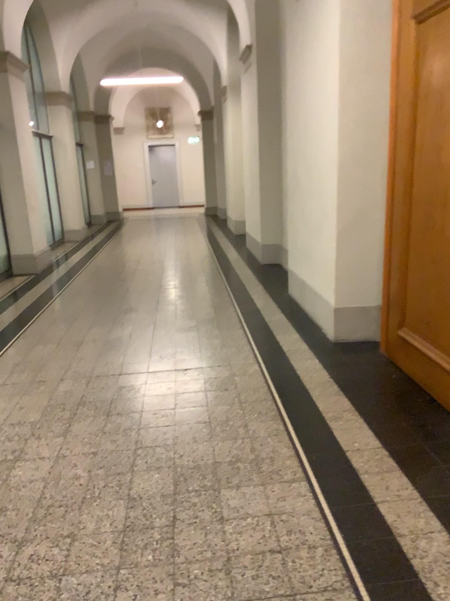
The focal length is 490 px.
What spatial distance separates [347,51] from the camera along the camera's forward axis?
3480mm

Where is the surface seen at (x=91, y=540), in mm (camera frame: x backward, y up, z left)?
(-1935, -961, 519)

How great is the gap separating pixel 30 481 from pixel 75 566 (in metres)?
0.66

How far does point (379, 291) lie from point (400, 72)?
1.55 m

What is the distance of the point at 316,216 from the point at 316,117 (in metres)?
0.81

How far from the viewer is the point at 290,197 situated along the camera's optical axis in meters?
4.86

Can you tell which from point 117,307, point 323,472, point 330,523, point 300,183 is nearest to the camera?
point 330,523

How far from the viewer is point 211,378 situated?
338cm

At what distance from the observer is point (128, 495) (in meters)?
2.20

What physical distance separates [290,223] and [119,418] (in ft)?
9.15

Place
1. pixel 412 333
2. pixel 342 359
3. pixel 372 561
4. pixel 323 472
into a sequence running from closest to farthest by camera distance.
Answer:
pixel 372 561 < pixel 323 472 < pixel 412 333 < pixel 342 359

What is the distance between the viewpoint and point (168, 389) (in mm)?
3225

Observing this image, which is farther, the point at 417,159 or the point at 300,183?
the point at 300,183

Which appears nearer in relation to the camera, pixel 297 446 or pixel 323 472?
pixel 323 472

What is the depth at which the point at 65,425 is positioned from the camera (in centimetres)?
284

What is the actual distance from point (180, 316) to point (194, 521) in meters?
2.76

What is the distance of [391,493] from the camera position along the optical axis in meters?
2.12

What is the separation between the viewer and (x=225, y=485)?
223cm

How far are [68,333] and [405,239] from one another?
9.48 ft

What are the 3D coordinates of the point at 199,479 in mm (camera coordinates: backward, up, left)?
(-2289, -855, 115)

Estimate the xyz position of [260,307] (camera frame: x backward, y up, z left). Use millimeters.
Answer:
(-4809, -133, -351)

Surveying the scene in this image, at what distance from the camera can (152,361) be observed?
12.1 feet

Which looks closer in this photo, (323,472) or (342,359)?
(323,472)
